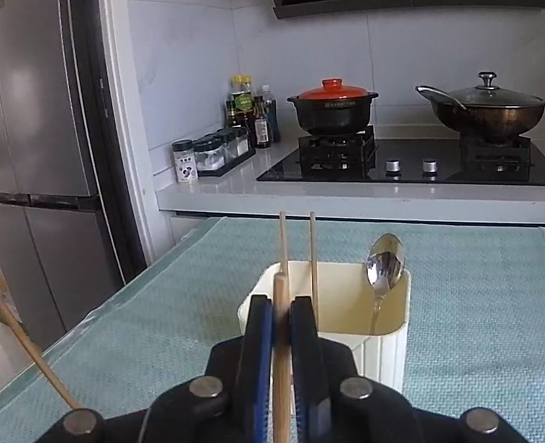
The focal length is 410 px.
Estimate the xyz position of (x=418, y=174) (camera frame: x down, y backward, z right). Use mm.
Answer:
(-109, -917, 345)

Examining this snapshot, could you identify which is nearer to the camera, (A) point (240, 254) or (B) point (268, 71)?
(A) point (240, 254)

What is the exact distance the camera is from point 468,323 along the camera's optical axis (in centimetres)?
50.5

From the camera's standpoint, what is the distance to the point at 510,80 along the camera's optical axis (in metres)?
1.090

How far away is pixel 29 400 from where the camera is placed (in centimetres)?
43.8

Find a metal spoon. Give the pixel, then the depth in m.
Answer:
(385, 265), 0.422 m

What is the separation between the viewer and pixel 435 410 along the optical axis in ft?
1.254

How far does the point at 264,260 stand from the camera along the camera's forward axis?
75.3cm

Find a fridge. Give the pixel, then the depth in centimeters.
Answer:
(33,97), 103.1 centimeters

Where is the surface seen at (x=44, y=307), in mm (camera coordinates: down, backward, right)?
(365, -1462, -933)

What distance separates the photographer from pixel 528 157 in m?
0.862

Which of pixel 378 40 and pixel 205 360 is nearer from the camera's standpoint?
pixel 205 360

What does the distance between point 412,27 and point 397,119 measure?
1.035 feet

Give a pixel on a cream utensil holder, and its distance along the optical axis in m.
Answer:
[391, 335], 0.332 m

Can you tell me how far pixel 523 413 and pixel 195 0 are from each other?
50.95 inches

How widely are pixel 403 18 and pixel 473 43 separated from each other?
241 millimetres

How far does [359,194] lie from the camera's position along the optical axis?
0.844 metres

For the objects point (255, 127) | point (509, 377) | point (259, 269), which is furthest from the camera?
point (255, 127)

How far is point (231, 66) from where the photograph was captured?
1.361 meters

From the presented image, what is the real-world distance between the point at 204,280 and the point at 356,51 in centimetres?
94.8
